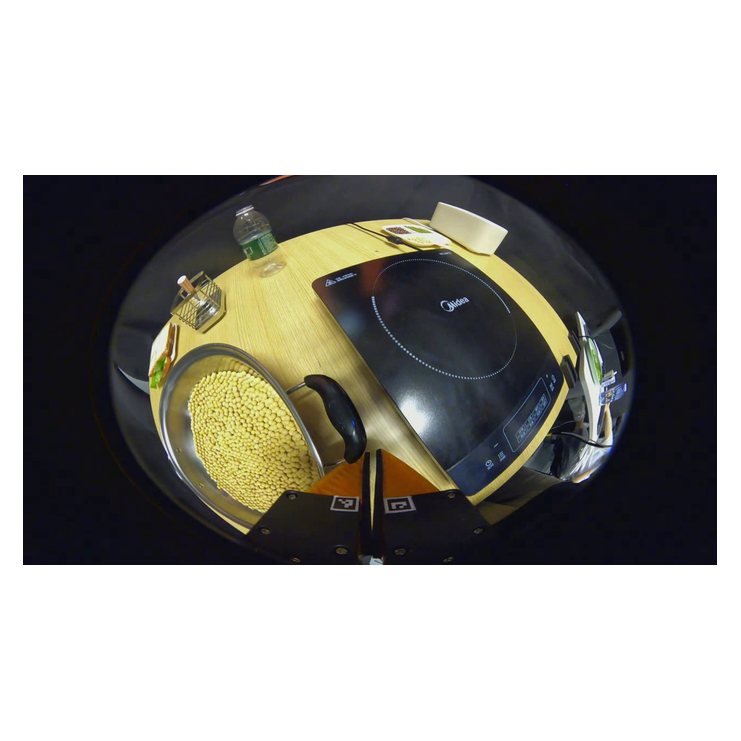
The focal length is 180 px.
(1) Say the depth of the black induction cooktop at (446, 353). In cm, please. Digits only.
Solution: 15
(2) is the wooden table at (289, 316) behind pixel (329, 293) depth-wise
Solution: Yes.
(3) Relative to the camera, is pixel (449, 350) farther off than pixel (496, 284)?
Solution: No.
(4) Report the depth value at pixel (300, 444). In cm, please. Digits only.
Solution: 16
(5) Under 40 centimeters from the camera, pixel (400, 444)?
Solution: Yes.
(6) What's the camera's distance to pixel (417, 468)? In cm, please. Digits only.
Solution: 16
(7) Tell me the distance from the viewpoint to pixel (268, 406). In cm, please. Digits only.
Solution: 16
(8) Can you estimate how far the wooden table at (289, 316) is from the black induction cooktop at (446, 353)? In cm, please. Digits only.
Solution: 21
